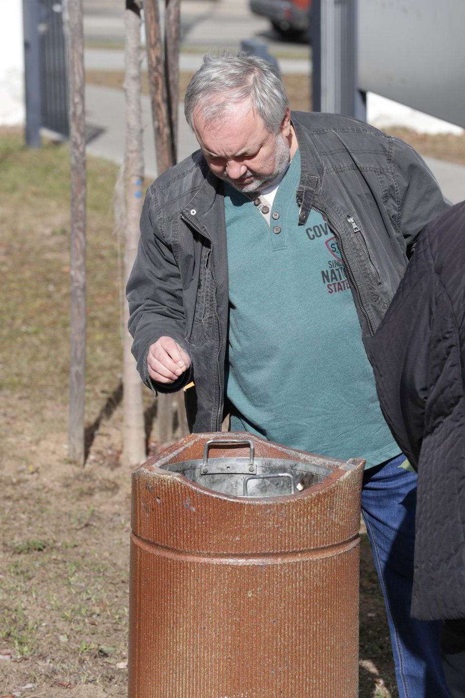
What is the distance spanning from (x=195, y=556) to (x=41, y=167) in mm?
17278

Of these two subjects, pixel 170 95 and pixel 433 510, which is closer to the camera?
pixel 433 510

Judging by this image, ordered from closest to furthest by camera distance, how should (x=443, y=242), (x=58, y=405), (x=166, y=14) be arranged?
(x=443, y=242), (x=166, y=14), (x=58, y=405)

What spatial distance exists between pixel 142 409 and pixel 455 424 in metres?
5.46

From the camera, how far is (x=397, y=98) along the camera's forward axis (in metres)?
8.00

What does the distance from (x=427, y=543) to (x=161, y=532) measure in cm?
61

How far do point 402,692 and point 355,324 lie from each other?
3.63 ft

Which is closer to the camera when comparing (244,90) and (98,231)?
(244,90)

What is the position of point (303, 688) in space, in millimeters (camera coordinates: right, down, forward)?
(150, 722, 3389)

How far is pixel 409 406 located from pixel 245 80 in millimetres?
1168

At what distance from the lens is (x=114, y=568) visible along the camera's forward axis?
22.5 ft

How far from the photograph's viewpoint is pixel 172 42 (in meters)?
7.34

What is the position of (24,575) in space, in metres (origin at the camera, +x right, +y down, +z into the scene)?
(-0.87, 0.94, 6.67)

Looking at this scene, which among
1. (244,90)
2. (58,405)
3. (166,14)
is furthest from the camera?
(58,405)

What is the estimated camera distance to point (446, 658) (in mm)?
3399

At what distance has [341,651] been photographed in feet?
11.4

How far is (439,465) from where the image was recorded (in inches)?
120

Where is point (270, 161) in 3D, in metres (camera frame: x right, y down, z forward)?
(0.10, -0.48, 4.08)

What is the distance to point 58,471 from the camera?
8349 millimetres

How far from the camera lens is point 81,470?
8.39 m

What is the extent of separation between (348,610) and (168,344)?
96 centimetres

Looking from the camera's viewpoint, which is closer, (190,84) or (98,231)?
(190,84)

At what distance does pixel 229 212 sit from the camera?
4.30 metres
